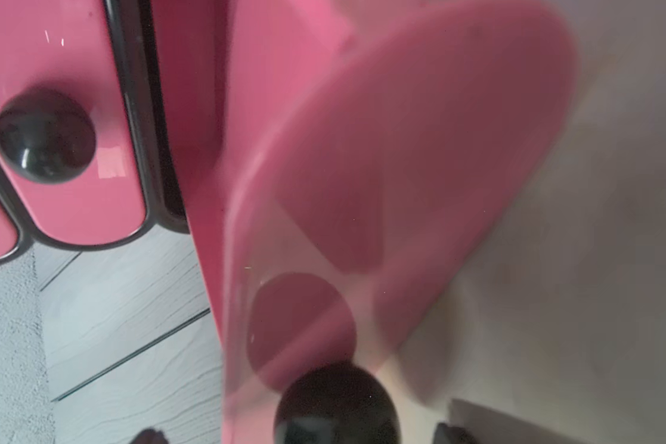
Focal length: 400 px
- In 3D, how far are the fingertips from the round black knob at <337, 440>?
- That's about 17 mm.
